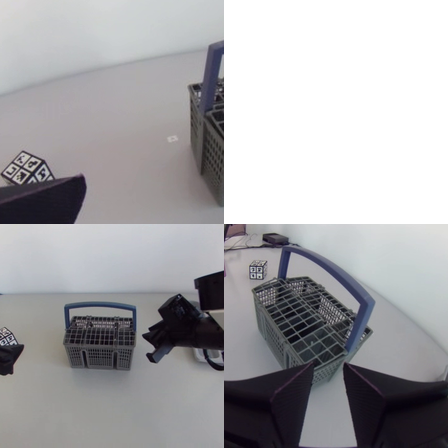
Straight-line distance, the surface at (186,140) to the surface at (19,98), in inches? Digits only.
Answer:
20
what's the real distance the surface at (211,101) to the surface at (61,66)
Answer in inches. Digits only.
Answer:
22
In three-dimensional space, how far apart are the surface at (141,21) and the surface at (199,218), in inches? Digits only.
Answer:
23
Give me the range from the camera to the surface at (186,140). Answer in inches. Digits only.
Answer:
16
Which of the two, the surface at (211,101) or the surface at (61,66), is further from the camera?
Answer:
surface at (61,66)
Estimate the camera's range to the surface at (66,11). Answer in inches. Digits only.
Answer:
25
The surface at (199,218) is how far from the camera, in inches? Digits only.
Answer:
11
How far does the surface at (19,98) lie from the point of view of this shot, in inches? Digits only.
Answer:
27
